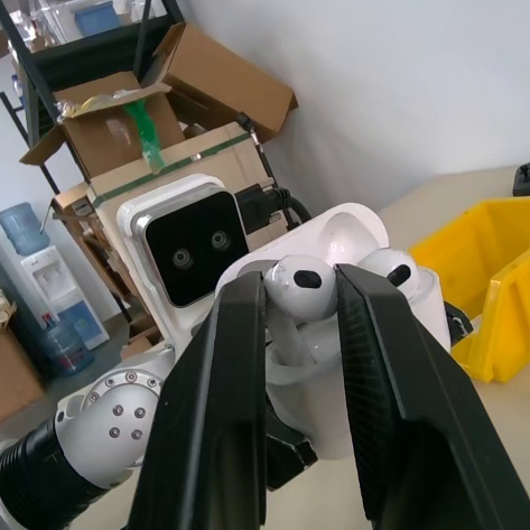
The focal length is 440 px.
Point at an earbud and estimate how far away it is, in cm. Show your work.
Location: (299, 284)
Endpoints: (300, 256), (300, 319)
Size in the image = 319 − 256 = 63 px
Real size ≈ 1.4 cm
Depth = focal length × real size / size in the image = 440 × 1.4 / 63 = 9.8 cm
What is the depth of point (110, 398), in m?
0.243
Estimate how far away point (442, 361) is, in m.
0.066
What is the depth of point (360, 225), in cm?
16.2
